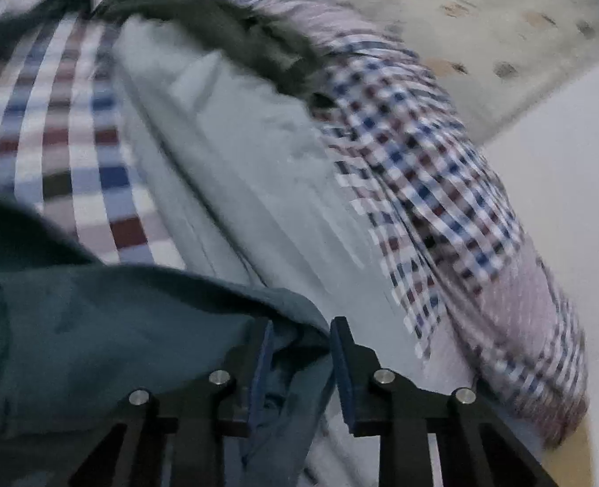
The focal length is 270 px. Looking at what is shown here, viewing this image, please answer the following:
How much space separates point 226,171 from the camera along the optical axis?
21.7cm

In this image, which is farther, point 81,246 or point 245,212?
point 245,212

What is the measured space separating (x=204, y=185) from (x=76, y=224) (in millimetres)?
106

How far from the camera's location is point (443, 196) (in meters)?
0.485

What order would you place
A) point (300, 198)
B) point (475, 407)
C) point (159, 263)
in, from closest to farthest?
point (475, 407)
point (159, 263)
point (300, 198)

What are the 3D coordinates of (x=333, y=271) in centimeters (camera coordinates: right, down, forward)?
(3.5, 2.9, 28.1)

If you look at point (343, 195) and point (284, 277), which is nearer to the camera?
point (284, 277)

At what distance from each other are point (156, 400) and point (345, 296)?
233mm

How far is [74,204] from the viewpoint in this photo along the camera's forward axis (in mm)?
135

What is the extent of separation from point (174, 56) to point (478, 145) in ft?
3.195

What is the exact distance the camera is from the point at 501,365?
1.488 feet

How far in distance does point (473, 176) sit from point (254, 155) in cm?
47.6

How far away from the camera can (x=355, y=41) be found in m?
0.493

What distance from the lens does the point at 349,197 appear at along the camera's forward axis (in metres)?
0.385

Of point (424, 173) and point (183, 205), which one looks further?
point (424, 173)

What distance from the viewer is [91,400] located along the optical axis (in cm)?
8.1

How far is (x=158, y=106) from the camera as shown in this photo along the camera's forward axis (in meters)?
0.194

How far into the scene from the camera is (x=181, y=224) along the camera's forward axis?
19.1 centimetres

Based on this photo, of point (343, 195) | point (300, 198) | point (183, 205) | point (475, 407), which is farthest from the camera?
point (343, 195)

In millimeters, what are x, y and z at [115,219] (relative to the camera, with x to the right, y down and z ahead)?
(-127, -18, 156)

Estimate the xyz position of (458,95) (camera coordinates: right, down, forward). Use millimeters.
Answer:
(591, -564, 781)

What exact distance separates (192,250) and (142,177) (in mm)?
74

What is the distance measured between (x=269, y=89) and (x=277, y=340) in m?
0.368
